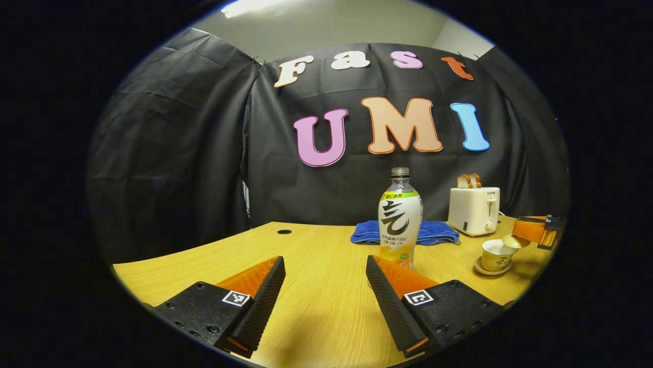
What's the distance from my viewpoint to the spot at pixel (221, 93) in cm? 63.4
From the camera, how far is the spot at pixel (369, 76) in cm? 69.1
Which sits in front relative to the camera, the spot at pixel (386, 222) or the spot at pixel (216, 102)? spot at pixel (386, 222)
Roughly how much farther back than the spot at pixel (326, 226) is the spot at pixel (239, 140) in cm? 11.1
How far into the scene is the spot at pixel (284, 233), counting from the camera in cm? 58.3
Find the distance between the spot at pixel (239, 140) and the spot at pixel (369, 76). I need it in cm. 83.6
Not the pixel distance, the real one: how far is the spot at pixel (284, 233) from the spot at pixel (326, 226) in cm? 19.2
